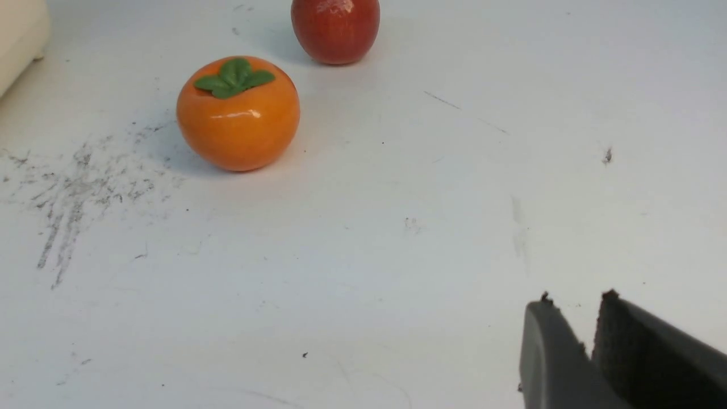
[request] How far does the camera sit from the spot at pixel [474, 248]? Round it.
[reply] 30 centimetres
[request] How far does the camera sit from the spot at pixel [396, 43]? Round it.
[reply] 51 centimetres
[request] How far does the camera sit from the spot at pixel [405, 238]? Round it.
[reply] 31 centimetres
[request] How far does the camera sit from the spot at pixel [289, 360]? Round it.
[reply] 25 centimetres
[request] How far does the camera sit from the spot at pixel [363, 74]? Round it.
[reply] 47 centimetres
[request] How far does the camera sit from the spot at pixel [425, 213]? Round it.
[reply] 33 centimetres
